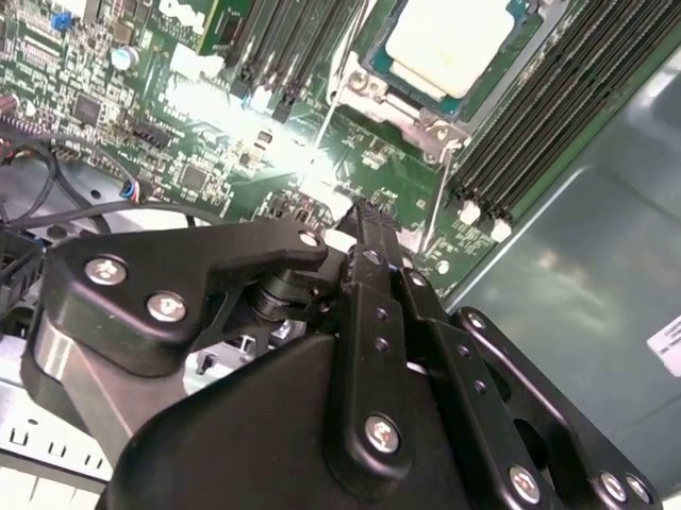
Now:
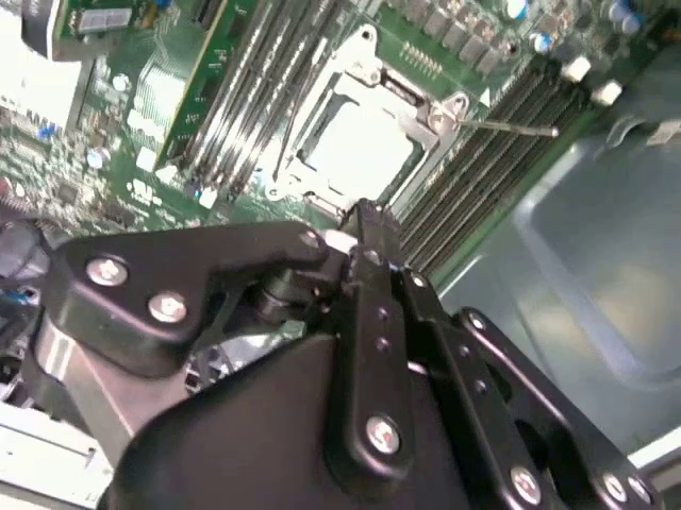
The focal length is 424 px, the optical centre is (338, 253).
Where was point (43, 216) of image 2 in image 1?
[59, 141]
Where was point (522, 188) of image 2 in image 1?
[640, 78]
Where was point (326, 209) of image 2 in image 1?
[400, 115]
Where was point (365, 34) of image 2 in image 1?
out of view
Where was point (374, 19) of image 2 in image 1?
out of view
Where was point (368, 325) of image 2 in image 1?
on the gripper
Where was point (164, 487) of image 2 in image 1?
on the gripper
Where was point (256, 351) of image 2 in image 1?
hidden
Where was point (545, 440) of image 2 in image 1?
on the gripper
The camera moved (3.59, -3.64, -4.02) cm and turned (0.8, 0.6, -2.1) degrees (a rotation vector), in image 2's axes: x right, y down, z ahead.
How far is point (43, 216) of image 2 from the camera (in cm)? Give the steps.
Match in image 1: (59, 141)
Lens distortion: small
Corrected for the turn = (59, 141) rotated by (-0.8, -0.6, 2.1) degrees = (58, 136)
Parallax in y = 136 − 216 = -80 px
Pixels from centre = 136 − 253 = -117 px
Depth = (focal length × move down − pixels from centre × move ahead) / parallax = (424 × (-3.64) − (-117) × (-4.02)) / (-80) = (-1543.36 − 470.34) / (-80) = -2013.7 / (-80) = 25.2 cm
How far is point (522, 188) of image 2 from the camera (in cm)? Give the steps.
Match in image 1: (640, 78)
Lens distortion: small
Corrected for the turn = (640, 78) rotated by (-0.8, -0.6, 2.1) degrees = (638, 97)
Parallax in x = 638 − 522 = 116 px
Pixels from centre = 638 − 338 = 300 px
Depth = (focal length × move right − pixels from centre × move ahead) / parallax = (424 × 3.59 − 300 × (-4.02)) / 116 = (1522.16 − (-1206)) / 116 = 2728.16 / 116 = 23.5 cm
